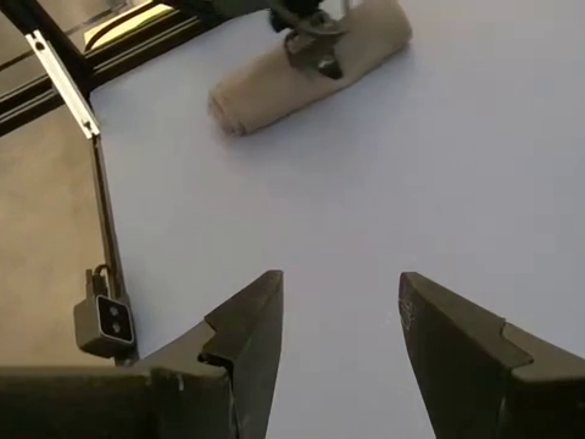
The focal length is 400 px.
Q1. Which object has the greater depth, the point at [290, 307] or the point at [96, 135]?
A1. point at [96, 135]

Q2. Give me the depth of the point at [85, 345]. Report lengths in mm. No need to be exact. Leave out the unit.
A2. 361

Q3. Using depth, how far is the point at [85, 345] from the point at [96, 135]? Report lengths in mm. No need to be exact. Leave out the unit.
A3. 362

Q4. I'd like to know how much farther the point at [89, 173] is than the point at [297, 72] from where the camera is. Report lengths in mm. No need to be exact. Leave out the unit.
A4. 87

Q5. How far away does the point at [335, 310] sit from the point where this was shot? Report lengths in mm. No need to be exact. Leave out the unit.
A5. 368

Q6. Depth of the point at [222, 318] from the viewer? Report lengths in mm. No need to be exact. Leave out the unit.
A6. 75

